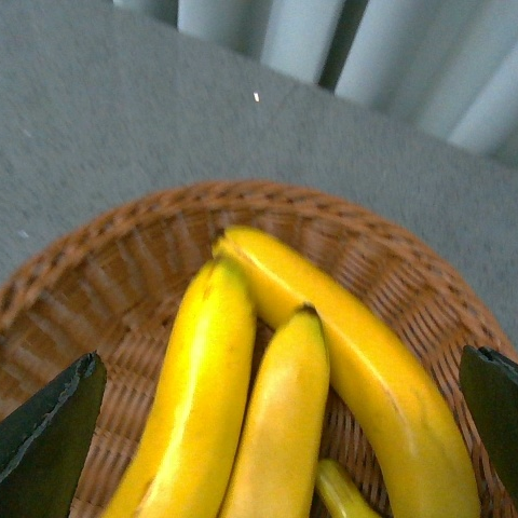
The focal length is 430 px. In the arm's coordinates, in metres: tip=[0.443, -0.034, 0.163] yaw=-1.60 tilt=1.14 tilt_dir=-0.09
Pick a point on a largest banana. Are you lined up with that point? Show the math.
Largest banana: at (177, 474)
Where the gripper would land if it went straight down: (225, 437)
Gap right in the image ≈ -0.017 m
Gap up in the image ≈ -0.013 m
Image right, in the arm's axes = (cos(yaw), sin(yaw)) = (cos(-1.60), sin(-1.60)) = (-0.029, -1.000)
Image up, in the arm's axes = (-sin(yaw), cos(yaw)) = (1.000, -0.029)
Move = gap right × image right + gap up × image up = -0.017 × (-0.029, -1.000) + (-0.013) × (1.000, -0.029) = (-0.013, 0.017) m
Target = tip + move = (0.443, -0.034) + (-0.013, 0.017) = (0.430, -0.017) m
Length of the move = √((-0.013)² + 0.017²) = 0.021 m
Lined up (within 0.02 m)? 0.021 ≥ 0.02, so no
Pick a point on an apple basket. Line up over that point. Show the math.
Apple basket: at (103, 290)
Where the gripper would land if it went straight down: (225, 437)
Gap right in the image ≈ -0.062 m
Gap up in the image ≈ 0.077 m
Image right, in the arm's axes = (cos(yaw), sin(yaw)) = (cos(-1.60), sin(-1.60)) = (-0.029, -1.000)
Image up, in the arm's axes = (-sin(yaw), cos(yaw)) = (1.000, -0.029)
Move = gap right × image right + gap up × image up = -0.062 × (-0.029, -1.000) + 0.077 × (1.000, -0.029) = (0.079, 0.060) m
Target = tip + move = (0.443, -0.034) + (0.079, 0.060) = (0.522, 0.026) m
Length of the move = √(0.079² + 0.060²) = 0.099 m
Lined up before moving (within 0.02 m)? 0.099 ≥ 0.02, so no
